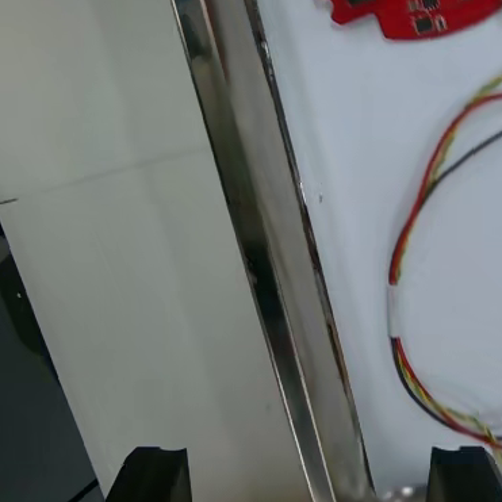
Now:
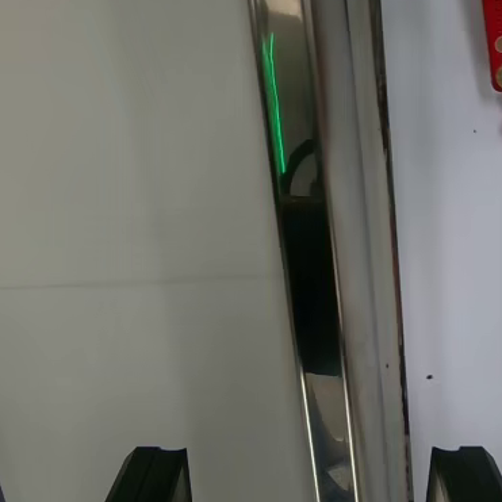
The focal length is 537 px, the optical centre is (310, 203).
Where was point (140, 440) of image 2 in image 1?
[142, 290]
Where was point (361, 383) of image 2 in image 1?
[262, 185]
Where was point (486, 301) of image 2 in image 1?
[345, 138]
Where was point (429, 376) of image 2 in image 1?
[321, 198]
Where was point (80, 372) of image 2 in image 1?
[96, 245]
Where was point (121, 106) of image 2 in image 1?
[103, 51]
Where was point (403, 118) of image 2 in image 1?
[272, 27]
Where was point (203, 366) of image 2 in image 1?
[177, 223]
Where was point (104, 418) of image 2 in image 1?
[116, 278]
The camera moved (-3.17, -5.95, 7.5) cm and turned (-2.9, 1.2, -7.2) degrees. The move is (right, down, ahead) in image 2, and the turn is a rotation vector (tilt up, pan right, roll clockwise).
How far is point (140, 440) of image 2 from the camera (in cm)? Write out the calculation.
Match in image 1: (142, 290)
Lens distortion: small
Without the rotation = (142, 290) rotated by (2.9, -1.2, 7.2) degrees = (123, 240)
Parallax in y = 240 − 440 = -200 px
Pixels from centre = 240 − 203 = 37 px
Depth = (focal length × move down − pixels from centre × move ahead) / parallax = (537 × (-5.95) − 37 × 7.5) / (-200) = (-3195.15 − 277.5) / (-200) = -3472.65 / (-200) = 17.4 cm
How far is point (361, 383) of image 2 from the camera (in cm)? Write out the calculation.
Match in image 1: (262, 185)
Lens distortion: small
Without the rotation = (262, 185) rotated by (2.9, -1.2, 7.2) degrees = (255, 151)
Parallax in y = 151 − 383 = -232 px
Pixels from centre = 151 − 203 = -52 px
Depth = (focal length × move down − pixels from centre × move ahead) / parallax = (537 × (-5.95) − (-52) × 7.5) / (-232) = (-3195.15 − (-390)) / (-232) = -2805.15 / (-232) = 12.1 cm
